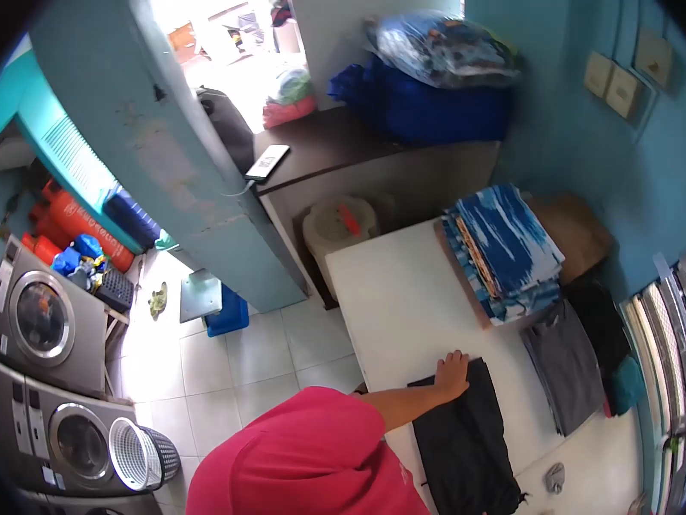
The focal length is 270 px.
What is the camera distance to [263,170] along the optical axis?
27.41 inches

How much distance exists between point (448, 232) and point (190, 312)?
1.277 meters

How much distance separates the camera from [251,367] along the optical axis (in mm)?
1334

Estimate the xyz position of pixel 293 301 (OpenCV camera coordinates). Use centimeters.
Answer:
(-28.0, 24.8, 146.6)

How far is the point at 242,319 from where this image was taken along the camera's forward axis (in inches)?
57.37

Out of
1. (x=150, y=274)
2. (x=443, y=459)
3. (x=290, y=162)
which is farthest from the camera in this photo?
(x=150, y=274)

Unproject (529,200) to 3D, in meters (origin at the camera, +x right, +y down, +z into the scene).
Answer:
(0.699, -0.224, 0.802)

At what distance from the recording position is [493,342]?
56.0cm

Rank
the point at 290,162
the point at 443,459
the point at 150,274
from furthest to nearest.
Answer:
the point at 150,274 > the point at 290,162 > the point at 443,459

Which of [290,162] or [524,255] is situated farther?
[290,162]

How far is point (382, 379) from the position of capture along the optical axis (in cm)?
57.8

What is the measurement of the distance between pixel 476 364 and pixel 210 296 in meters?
1.245

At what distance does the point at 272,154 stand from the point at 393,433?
82.3 centimetres

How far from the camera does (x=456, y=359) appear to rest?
52.3cm

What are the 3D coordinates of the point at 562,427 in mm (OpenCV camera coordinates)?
(535, 412, 368)

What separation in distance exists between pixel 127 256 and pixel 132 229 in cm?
30.9

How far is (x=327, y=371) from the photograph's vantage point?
1346 mm

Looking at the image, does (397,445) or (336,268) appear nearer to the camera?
(397,445)

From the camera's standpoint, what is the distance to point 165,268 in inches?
72.77

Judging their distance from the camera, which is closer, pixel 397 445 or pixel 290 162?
pixel 397 445

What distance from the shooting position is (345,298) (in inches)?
27.34

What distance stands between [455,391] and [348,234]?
29.57 inches

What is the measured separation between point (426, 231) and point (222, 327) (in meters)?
1.284
